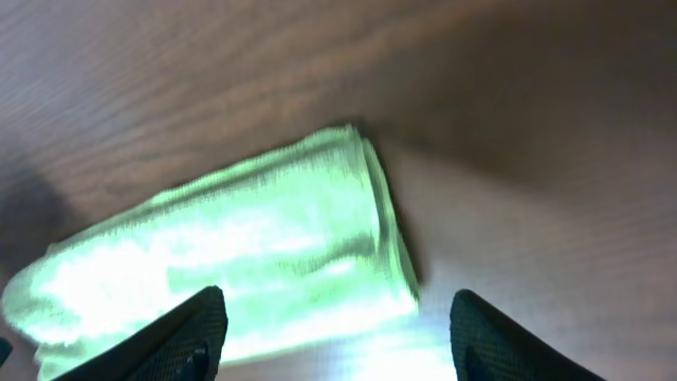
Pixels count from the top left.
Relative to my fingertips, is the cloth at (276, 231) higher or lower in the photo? Higher
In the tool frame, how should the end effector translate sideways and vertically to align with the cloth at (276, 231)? 32 mm left / 25 mm down
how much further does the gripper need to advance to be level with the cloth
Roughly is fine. About 85 mm
